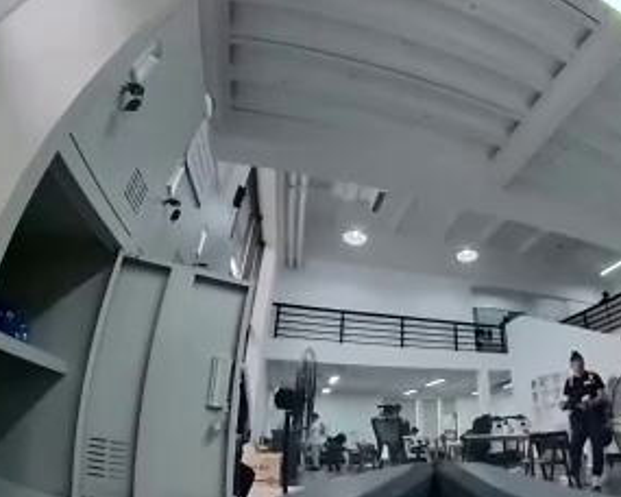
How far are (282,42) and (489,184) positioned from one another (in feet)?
5.178

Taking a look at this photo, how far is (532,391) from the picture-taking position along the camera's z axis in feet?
11.200

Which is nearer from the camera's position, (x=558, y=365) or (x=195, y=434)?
(x=195, y=434)

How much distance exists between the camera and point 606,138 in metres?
1.654

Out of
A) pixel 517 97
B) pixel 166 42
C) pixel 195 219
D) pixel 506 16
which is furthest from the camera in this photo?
pixel 517 97

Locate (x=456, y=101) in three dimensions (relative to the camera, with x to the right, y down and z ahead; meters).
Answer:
(0.821, -0.930, 1.821)

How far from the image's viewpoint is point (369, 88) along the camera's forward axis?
1902 millimetres

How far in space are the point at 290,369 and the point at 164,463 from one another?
4.666 meters

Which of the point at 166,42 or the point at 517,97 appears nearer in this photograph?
the point at 166,42

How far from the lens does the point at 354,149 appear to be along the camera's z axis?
6.953ft

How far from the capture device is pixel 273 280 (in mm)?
5244

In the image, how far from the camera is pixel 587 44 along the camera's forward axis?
1.226 m

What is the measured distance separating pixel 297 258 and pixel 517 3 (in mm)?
4576

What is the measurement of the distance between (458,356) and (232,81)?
169.54 inches

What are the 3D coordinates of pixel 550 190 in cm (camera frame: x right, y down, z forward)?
(181.9, -53.3, 213.1)

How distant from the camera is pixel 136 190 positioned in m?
0.642

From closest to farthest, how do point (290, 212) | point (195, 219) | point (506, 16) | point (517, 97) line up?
1. point (195, 219)
2. point (506, 16)
3. point (517, 97)
4. point (290, 212)

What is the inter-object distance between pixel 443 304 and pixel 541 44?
409.6 cm

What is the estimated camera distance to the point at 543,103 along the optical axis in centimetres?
157.7

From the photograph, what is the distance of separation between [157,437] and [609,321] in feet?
16.891

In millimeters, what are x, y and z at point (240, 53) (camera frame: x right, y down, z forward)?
(-440, -1093, 1858)

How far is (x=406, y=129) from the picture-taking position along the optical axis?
6.917ft

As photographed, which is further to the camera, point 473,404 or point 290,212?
point 290,212
